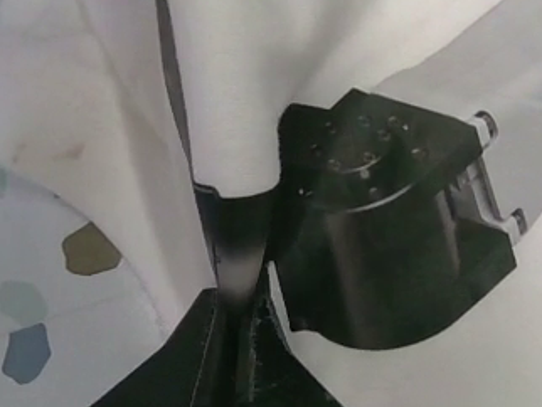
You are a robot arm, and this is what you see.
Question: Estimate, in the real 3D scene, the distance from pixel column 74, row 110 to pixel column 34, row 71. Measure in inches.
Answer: 0.6 inches

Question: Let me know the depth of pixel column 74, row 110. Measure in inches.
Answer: 6.6 inches

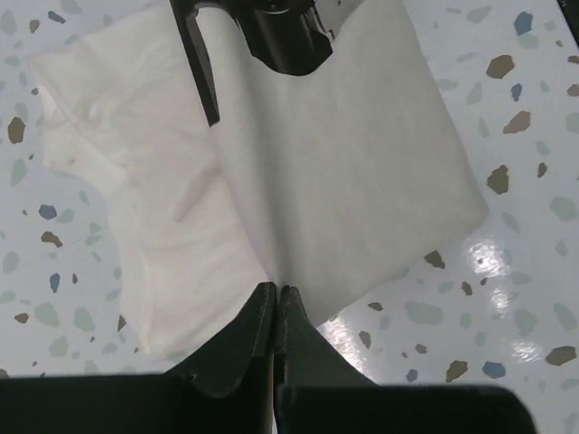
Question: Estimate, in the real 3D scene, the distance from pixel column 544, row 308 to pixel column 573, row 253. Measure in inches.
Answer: 1.7 inches

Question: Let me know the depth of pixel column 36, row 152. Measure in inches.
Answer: 13.2 inches

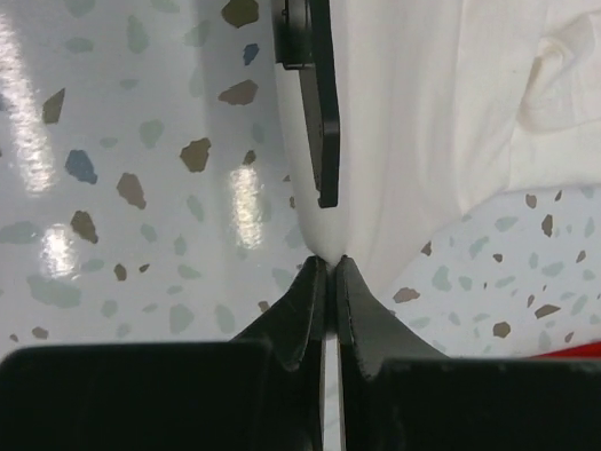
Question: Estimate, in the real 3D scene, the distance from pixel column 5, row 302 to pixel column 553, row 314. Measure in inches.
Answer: 15.3 inches

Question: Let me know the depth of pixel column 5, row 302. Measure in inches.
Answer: 9.7 inches

